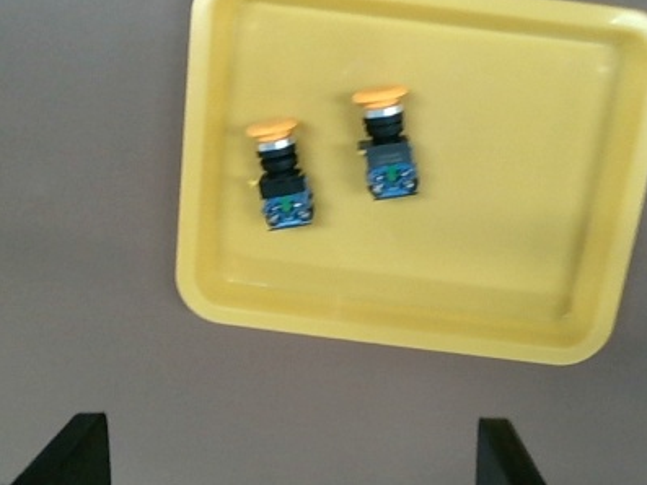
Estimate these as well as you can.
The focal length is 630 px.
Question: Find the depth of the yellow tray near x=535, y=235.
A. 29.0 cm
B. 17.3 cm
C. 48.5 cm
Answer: C. 48.5 cm

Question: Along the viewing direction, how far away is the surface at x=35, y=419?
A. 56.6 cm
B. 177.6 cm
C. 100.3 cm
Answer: A. 56.6 cm

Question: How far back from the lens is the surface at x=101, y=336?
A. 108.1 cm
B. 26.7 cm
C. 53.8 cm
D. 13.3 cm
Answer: C. 53.8 cm

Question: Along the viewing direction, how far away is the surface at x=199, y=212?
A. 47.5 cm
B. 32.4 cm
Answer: A. 47.5 cm

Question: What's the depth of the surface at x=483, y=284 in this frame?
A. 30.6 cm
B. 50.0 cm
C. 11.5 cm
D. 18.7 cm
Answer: B. 50.0 cm

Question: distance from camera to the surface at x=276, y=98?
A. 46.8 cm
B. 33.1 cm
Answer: A. 46.8 cm

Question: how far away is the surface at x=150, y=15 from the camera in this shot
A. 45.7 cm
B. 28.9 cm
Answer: A. 45.7 cm

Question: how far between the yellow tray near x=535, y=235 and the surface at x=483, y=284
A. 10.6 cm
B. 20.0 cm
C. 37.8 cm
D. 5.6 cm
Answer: D. 5.6 cm

